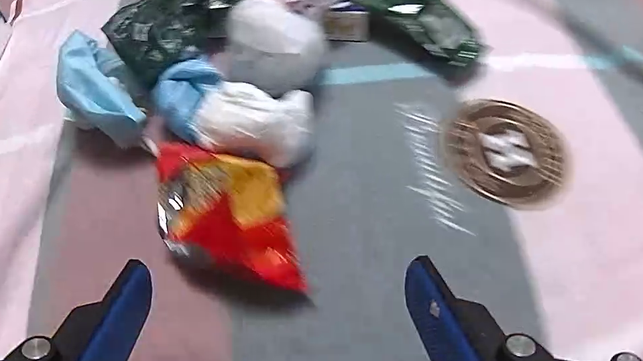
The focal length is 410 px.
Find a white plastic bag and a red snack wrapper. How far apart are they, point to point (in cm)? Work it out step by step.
White plastic bag: pixel (259, 118), depth ≈ 20.4 cm
Red snack wrapper: pixel (229, 215), depth ≈ 18.3 cm
Gap in the image plane ≈ 4.7 cm
Depth gap = 20.4 - 18.3 = 2.1 cm
Distance = √(gap in the image plane² + depth gap²) = √(4.7² + 2.1²) = 5.1 cm
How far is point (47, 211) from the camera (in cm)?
23.5
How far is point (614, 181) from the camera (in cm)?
19.9
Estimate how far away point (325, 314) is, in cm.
18.4
